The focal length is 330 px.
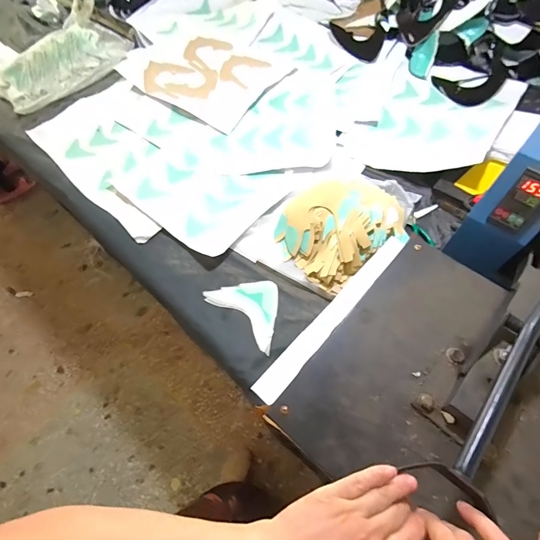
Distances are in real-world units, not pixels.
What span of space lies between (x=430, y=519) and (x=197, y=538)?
0.728 ft

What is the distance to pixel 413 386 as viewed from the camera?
1.524 ft

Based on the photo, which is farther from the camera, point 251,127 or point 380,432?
point 251,127

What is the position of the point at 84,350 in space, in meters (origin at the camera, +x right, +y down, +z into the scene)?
(-0.854, 0.372, 1.508)

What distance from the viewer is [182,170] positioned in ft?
3.065

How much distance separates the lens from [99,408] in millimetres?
1370

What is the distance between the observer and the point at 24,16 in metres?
1.331

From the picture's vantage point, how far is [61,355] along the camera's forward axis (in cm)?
150.8

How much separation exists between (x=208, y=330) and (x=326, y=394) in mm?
330

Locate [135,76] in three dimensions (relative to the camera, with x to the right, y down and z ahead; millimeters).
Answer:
(-456, -652, 1107)

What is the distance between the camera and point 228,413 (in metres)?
1.335

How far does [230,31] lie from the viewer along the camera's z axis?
4.040 ft

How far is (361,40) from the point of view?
1124mm

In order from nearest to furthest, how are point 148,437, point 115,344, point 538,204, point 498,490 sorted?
1. point 498,490
2. point 538,204
3. point 148,437
4. point 115,344

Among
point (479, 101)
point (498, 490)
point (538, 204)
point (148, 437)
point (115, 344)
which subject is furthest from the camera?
point (115, 344)

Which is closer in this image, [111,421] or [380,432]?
[380,432]

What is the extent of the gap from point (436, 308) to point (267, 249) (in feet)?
1.328

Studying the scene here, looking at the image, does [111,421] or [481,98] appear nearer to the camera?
[481,98]

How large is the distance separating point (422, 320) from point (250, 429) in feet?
3.256

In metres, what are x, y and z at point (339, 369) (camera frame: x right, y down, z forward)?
(0.104, 0.148, 0.486)

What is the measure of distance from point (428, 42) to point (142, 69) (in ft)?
3.115

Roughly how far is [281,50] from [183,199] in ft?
2.350

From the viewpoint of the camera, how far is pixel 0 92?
3.712 feet
